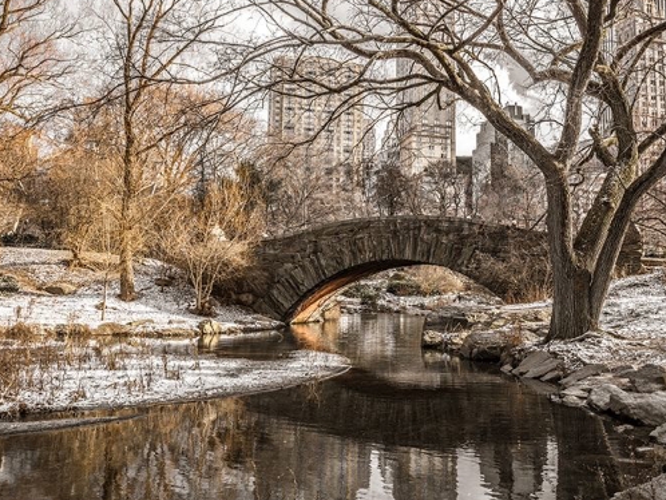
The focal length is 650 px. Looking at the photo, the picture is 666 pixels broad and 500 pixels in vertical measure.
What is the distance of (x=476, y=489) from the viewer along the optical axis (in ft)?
16.5

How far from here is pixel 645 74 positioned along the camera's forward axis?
456 inches

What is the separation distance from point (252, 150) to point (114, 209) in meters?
12.5

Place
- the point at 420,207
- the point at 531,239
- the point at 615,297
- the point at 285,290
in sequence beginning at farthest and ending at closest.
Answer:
the point at 420,207
the point at 285,290
the point at 531,239
the point at 615,297

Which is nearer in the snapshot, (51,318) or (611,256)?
(611,256)

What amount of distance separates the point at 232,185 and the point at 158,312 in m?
4.78

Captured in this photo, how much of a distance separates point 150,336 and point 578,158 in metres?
10.9

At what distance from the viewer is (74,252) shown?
23.8m

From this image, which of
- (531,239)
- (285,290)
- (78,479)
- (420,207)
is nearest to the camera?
(78,479)

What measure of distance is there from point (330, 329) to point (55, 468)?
17400 millimetres

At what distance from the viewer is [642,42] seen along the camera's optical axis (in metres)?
10.9

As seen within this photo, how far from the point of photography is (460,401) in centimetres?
895

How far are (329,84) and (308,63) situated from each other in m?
0.50

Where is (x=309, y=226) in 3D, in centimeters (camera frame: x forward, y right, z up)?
(2151, -76, 79)

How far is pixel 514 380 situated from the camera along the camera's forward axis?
10762mm

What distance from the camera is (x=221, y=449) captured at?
19.8 feet

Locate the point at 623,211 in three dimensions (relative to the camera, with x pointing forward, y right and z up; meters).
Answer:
(10.29, 4.72, 0.62)

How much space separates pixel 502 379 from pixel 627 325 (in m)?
3.29

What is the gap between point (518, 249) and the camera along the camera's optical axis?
1818 centimetres

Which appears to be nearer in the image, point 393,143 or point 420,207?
point 393,143

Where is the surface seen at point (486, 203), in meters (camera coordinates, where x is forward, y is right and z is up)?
(41.10, 9.82, 2.96)

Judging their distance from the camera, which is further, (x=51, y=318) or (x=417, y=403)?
(x=51, y=318)

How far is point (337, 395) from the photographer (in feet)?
30.7
